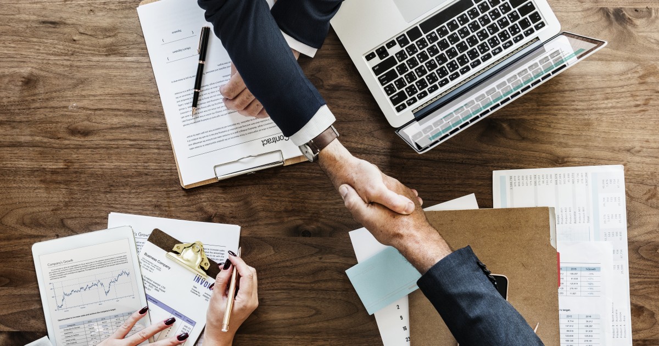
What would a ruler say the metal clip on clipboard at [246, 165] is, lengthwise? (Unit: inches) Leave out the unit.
4.2

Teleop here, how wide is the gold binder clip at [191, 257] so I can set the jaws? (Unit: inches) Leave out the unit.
2.4

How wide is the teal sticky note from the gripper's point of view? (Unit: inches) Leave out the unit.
3.0

